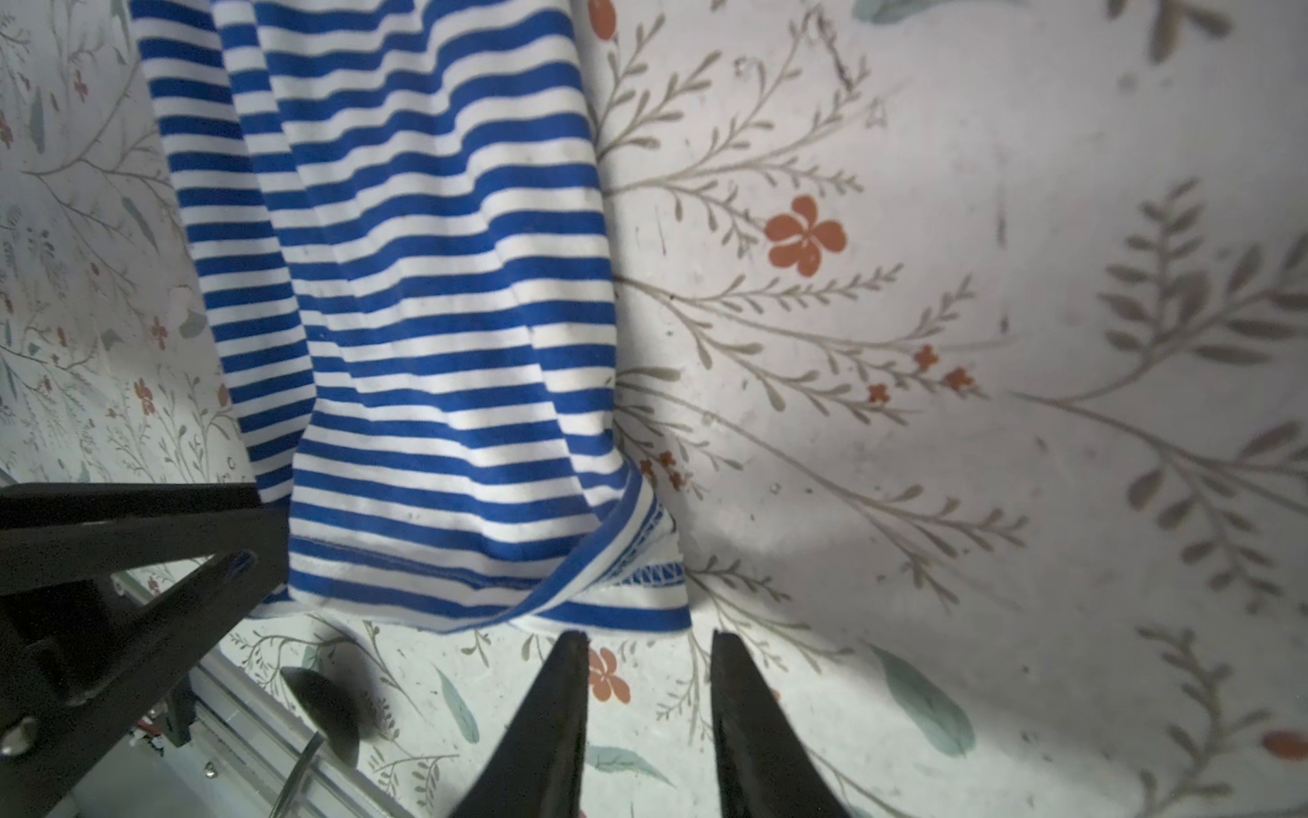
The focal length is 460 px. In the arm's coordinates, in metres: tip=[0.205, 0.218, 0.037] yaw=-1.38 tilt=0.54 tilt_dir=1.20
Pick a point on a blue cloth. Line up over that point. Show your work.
Blue cloth: at (379, 148)
Going straight down, the gripper lands at: (679, 608)
Error right in the image ≈ -0.075 m
Error up in the image ≈ 0.103 m
Image right, in the arm's axes = (cos(yaw), sin(yaw)) = (cos(-1.38), sin(-1.38)) = (0.190, -0.982)
Image up, in the arm's axes = (-sin(yaw), cos(yaw)) = (0.982, 0.190)
Move = error right × image right + error up × image up = -0.075 × (0.190, -0.982) + 0.103 × (0.982, 0.190) = (0.087, 0.093) m
New position = tip + move = (0.205, 0.218) + (0.087, 0.093) = (0.292, 0.311) m
Length of the move = √(0.087² + 0.093²) = 0.127 m
Already lined up (within 0.02 m)? 0.127 ≥ 0.02, so no
